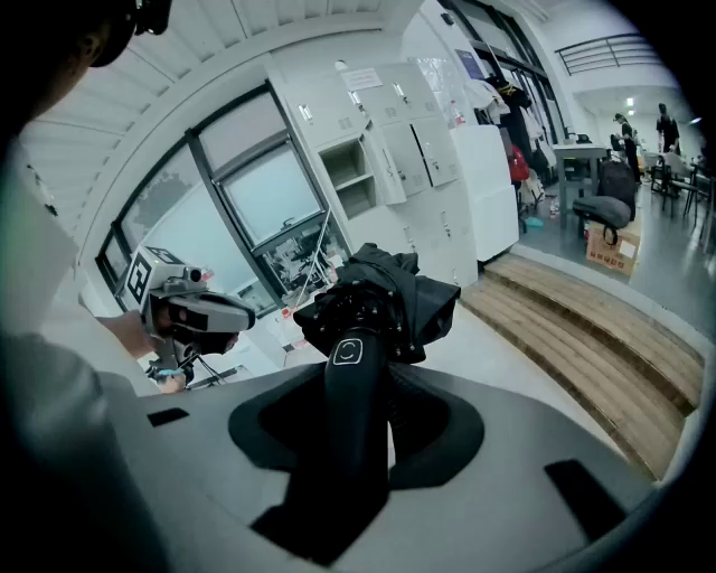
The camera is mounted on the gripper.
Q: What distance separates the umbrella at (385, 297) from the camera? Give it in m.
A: 0.12 metres
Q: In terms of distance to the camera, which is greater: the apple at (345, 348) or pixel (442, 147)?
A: I'd need a view that shows the apple, and this one doesn't.
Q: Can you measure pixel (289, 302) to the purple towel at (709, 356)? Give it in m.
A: I can't find the purple towel in this picture.
